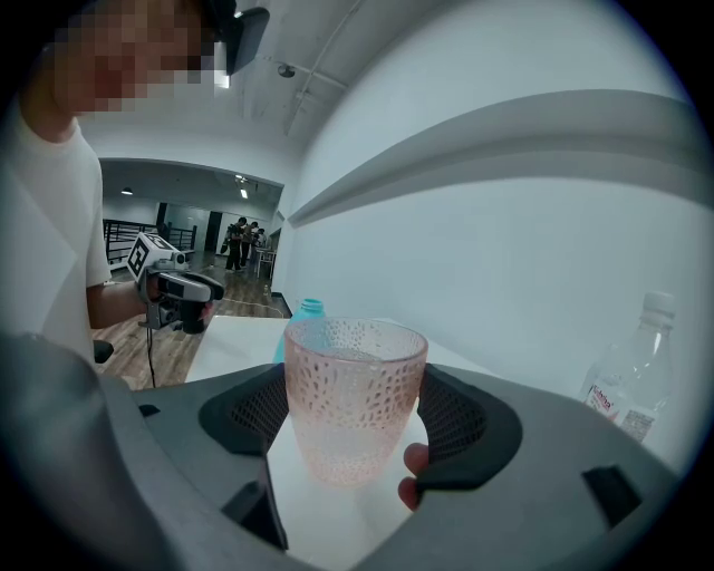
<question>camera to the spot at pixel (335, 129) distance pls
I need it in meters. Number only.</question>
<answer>1.39</answer>
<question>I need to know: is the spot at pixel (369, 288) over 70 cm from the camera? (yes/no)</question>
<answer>yes</answer>
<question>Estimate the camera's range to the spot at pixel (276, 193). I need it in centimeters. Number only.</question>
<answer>441</answer>
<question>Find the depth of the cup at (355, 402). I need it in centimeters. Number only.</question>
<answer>6</answer>
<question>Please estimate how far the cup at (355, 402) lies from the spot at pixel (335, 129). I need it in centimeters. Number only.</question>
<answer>211</answer>
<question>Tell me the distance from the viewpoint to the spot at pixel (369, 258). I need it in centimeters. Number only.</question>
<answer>96</answer>
